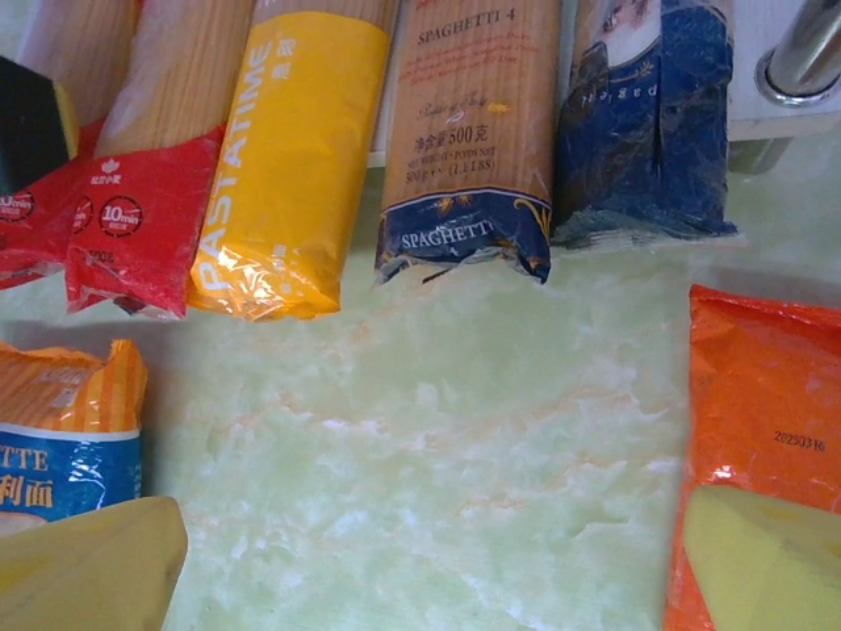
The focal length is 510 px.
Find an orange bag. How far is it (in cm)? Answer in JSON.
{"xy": [766, 355], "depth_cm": 20.9}
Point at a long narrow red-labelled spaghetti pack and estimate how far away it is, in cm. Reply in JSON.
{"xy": [150, 174], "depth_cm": 25.2}
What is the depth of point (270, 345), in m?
0.327
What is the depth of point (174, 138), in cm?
25.9
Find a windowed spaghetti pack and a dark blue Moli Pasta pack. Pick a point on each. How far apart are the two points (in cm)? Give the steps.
Windowed spaghetti pack: pixel (293, 164), depth ≈ 23.6 cm
Dark blue Moli Pasta pack: pixel (644, 112), depth ≈ 18.3 cm
Difference across the image ≈ 14.0 cm
Depth difference = 23.6 - 18.3 = 5.3 cm
Distance = √(difference across the image² + depth difference²) = √(14.0² + 5.3²) = 15.0 cm
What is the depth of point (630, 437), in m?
0.254
